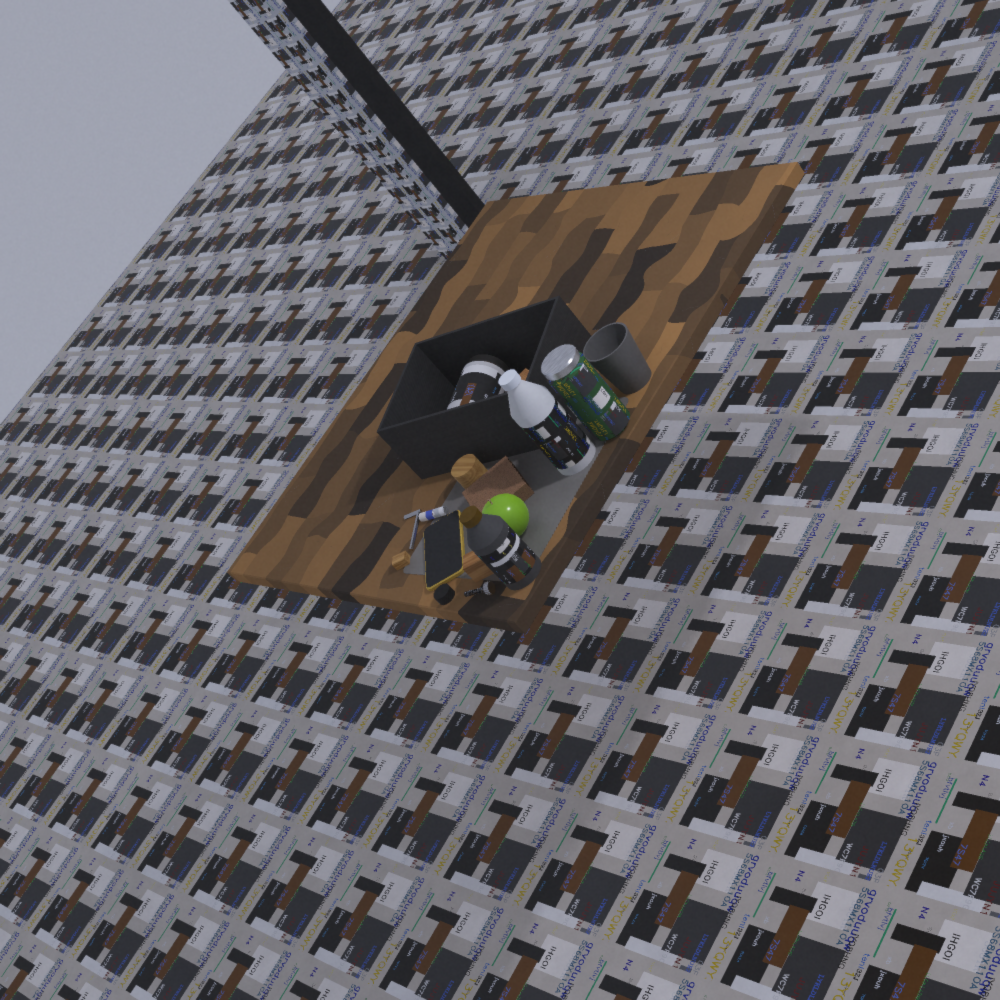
### How far off is the bottle at 547,424 from whoever took this picture, in feet? Round it.
8

### What's the distance to the cap at 444,594 from the camera position, in feet? Round it.
8

### Check: the phone at 443,550 nearer than 18 feet to camera? Return a boolean.
true

### Roughly how far is the bottle at 547,424 from the spot at 280,57 in the actual scene, in feet? Round it.
9

### Kindly provide the distance between the cap at 444,594 and the jar at 585,392. Give it in feet. Round it.
1

### What's the depth to the jar at 585,392, in feet? Round it.
8

### is the spot at 382,340 nearer to camera compared to the spot at 521,520
Return a boolean.
false

### Does the spot at 823,489 fall at a range of less than 5 feet from the camera? Return a boolean.
false

